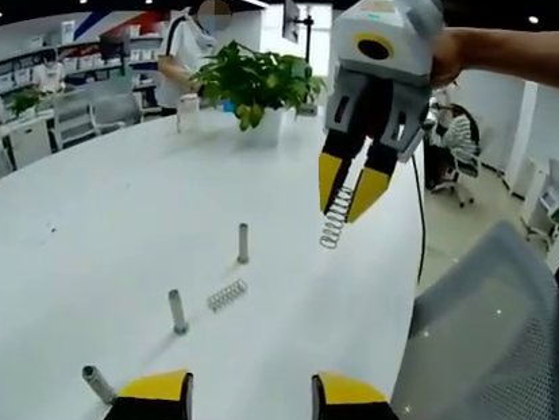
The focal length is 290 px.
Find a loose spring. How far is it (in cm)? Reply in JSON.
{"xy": [227, 296], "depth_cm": 34.3}
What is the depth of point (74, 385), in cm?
22.3
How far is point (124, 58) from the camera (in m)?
3.187
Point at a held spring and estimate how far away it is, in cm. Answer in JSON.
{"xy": [335, 222], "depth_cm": 23.4}
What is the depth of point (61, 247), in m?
0.404
